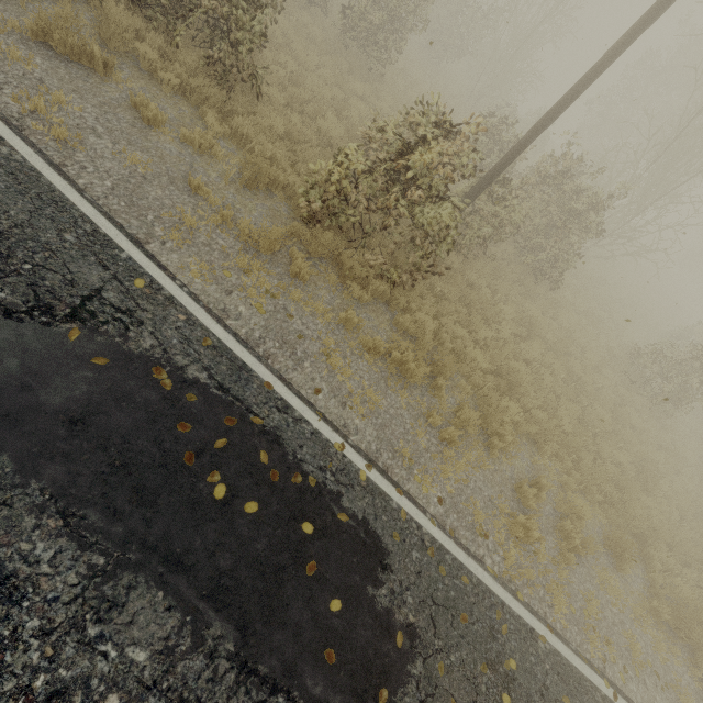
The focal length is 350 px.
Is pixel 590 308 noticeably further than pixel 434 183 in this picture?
Yes

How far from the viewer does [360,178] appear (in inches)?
261

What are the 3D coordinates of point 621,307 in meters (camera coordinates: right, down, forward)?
(14.77, -2.44, 19.25)

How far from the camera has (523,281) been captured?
1230cm

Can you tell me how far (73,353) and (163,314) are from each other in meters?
1.06

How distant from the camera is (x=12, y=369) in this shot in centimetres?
330

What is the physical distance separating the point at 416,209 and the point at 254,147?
386 centimetres

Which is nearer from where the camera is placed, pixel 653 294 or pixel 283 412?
pixel 283 412

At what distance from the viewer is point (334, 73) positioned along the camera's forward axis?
37.5 ft

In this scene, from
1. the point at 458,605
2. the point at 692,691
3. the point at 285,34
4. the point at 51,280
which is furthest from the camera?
the point at 285,34

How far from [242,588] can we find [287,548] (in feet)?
1.90

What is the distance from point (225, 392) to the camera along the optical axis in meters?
4.39

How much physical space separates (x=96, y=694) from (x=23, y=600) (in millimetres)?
892

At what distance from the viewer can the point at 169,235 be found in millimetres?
5254

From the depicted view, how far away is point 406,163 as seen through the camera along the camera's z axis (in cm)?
598

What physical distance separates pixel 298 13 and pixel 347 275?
1231 centimetres

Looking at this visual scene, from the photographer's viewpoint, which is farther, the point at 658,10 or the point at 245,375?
the point at 658,10

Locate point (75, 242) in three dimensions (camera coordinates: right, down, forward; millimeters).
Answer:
(-3353, -1326, 4266)

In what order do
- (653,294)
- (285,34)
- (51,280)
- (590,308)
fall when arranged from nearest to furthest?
(51,280) → (285,34) → (590,308) → (653,294)

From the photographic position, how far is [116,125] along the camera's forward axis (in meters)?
5.76

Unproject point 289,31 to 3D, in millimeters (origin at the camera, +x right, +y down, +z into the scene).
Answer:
(-2015, -10397, 11414)

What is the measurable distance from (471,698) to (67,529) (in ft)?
15.9

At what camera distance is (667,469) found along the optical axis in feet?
38.0
